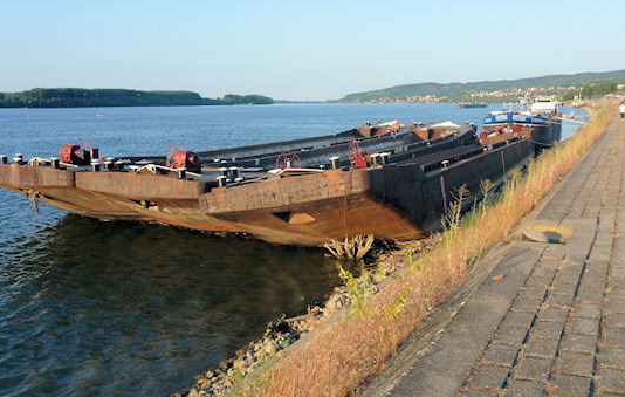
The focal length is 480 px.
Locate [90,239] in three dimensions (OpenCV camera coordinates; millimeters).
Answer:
(-7312, 1351, 15716)

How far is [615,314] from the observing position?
15.9 feet

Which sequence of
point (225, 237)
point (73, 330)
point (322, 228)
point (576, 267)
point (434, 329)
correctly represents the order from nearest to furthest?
point (434, 329) < point (576, 267) < point (73, 330) < point (322, 228) < point (225, 237)

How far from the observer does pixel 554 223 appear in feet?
28.3

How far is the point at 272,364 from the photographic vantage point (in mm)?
5026

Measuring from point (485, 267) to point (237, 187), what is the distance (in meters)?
6.35

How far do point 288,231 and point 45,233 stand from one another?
989 centimetres

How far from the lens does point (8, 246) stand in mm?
15392

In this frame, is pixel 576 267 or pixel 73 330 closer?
pixel 576 267

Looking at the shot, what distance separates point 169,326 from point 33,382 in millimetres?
2453

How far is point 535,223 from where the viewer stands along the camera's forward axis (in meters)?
8.75

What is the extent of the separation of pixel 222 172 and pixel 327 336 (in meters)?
8.07

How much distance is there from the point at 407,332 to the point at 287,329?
421cm

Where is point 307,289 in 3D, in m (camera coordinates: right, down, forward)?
(-0.12, 2.11, 10.97)

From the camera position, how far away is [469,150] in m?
20.7

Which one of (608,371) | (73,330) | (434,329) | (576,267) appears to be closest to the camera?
(608,371)

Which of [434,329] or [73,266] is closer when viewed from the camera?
[434,329]

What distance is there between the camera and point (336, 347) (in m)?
4.60

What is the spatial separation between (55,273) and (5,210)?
10.6 metres

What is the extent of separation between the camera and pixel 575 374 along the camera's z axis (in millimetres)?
3806

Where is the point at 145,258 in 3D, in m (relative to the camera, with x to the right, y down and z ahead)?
(-4.77, 1.71, 13.62)

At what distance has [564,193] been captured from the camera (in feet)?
37.7

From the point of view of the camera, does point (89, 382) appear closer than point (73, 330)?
Yes
